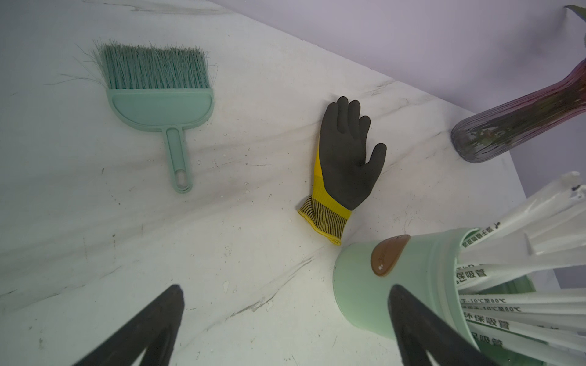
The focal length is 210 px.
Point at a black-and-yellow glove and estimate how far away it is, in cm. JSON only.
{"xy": [345, 177], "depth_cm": 31.6}
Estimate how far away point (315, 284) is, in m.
0.27
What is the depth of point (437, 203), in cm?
40.7
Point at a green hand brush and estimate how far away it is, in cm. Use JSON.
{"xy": [159, 92], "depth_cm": 26.0}
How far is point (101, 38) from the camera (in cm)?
26.2
